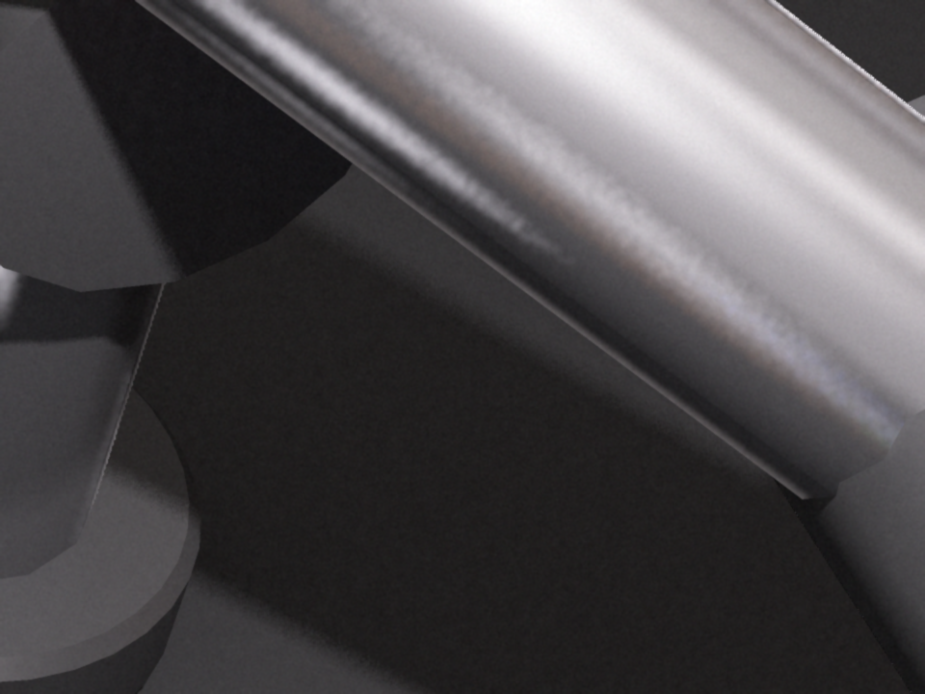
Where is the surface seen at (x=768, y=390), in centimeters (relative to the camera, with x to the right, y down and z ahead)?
(6.1, 0.9, 86.5)

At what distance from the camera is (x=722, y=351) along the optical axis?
2.824ft

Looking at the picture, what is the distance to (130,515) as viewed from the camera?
1.05 m

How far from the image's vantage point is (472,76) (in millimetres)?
837

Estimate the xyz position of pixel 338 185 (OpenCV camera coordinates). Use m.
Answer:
(-0.035, -0.046, 1.226)

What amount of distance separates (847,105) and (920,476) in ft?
0.25

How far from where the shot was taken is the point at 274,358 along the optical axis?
3.820ft

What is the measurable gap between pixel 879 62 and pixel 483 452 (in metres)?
0.25

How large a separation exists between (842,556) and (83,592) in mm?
222

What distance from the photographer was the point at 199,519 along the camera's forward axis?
41.93 inches

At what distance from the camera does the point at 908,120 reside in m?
0.87

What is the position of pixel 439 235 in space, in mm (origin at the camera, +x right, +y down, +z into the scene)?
(-6, -31, 1222)

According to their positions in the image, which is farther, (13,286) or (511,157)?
(13,286)

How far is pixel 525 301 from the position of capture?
1212 mm

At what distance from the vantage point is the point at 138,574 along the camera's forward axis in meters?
1.04

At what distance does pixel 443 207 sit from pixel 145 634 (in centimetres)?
20.9

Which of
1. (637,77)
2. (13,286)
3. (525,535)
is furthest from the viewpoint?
(525,535)

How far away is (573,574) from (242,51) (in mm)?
320

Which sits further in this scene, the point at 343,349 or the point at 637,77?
the point at 343,349

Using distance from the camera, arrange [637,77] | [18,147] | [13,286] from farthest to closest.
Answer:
[13,286] > [18,147] > [637,77]

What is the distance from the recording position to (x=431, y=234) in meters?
1.22

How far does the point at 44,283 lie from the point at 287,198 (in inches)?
2.31

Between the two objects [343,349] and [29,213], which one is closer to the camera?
[29,213]
